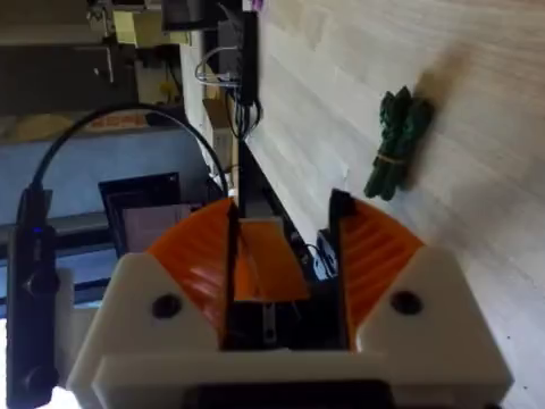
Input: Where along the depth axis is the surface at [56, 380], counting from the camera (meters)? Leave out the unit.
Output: 0.282
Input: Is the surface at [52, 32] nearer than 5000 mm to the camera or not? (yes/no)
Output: Yes.
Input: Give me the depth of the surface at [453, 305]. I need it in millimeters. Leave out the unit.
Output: 115
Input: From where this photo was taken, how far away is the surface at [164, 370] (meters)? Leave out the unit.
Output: 0.095
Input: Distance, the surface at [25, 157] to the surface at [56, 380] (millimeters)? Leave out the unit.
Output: 2921
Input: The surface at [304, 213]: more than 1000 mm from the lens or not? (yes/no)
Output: No.
